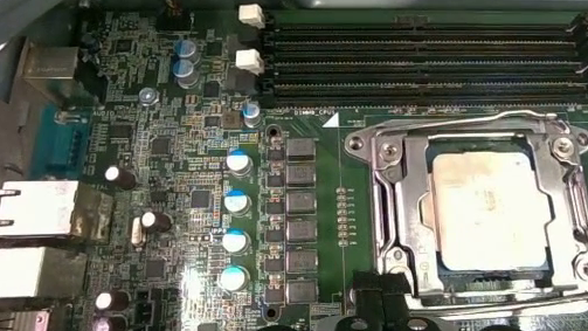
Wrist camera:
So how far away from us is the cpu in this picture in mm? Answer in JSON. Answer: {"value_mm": 172}
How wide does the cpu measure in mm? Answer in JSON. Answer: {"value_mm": 50}
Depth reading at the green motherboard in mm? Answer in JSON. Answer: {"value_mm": 177}
